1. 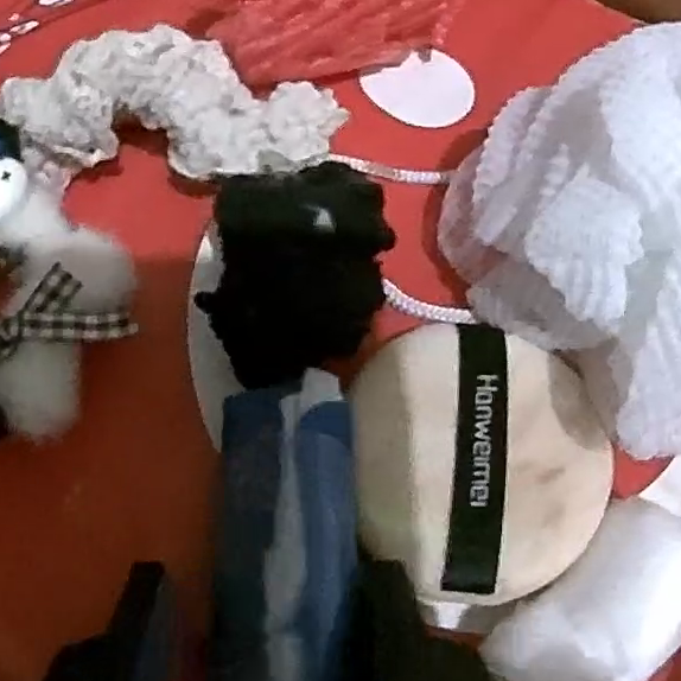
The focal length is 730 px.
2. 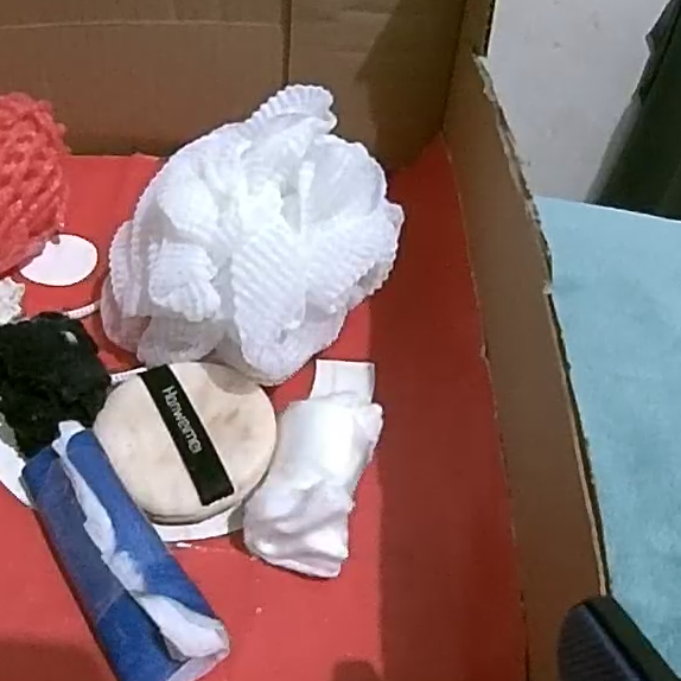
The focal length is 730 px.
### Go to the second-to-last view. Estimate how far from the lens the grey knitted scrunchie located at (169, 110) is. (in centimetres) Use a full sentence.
The scene depth at the grey knitted scrunchie located at (169, 110) is 13.9 cm.

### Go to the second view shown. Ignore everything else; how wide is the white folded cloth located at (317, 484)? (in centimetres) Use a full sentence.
The width across the white folded cloth located at (317, 484) works out to 2.4 cm.

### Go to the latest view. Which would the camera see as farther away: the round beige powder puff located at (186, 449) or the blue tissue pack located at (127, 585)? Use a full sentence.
Between the round beige powder puff located at (186, 449) and the blue tissue pack located at (127, 585), the one lying at greater depth is the round beige powder puff.

